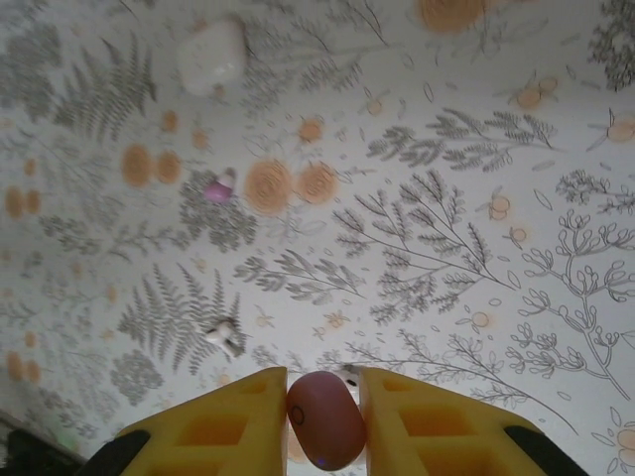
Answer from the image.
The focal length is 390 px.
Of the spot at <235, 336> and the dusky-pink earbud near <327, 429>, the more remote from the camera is the spot at <235, 336>.
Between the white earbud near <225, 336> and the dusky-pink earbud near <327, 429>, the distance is 0.240 m.
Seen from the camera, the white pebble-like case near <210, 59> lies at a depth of 0.284 m.
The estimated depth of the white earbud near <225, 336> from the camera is 0.309 m.
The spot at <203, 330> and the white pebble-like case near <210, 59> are 0.218 m apart.
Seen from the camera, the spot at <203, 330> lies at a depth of 0.332 m.
